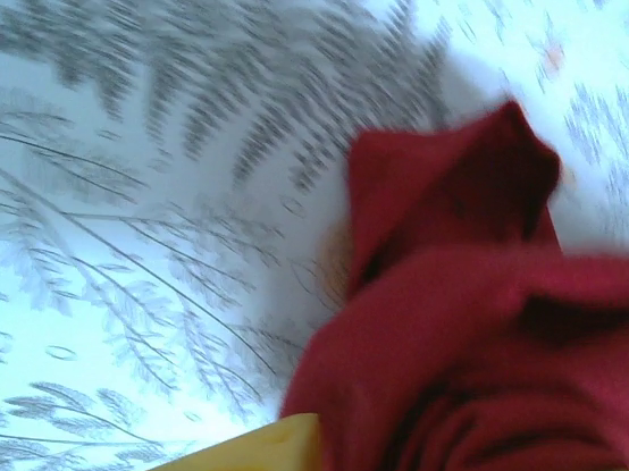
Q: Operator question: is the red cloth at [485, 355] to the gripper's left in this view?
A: nope
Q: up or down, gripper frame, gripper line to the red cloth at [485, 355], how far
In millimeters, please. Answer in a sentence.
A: That's 23 mm up, gripper frame.
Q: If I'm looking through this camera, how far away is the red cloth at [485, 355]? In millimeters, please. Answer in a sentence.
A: It's 80 mm away.
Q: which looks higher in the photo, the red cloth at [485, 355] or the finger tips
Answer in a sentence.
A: In the photo, the red cloth at [485, 355] appears higher than the finger tips.
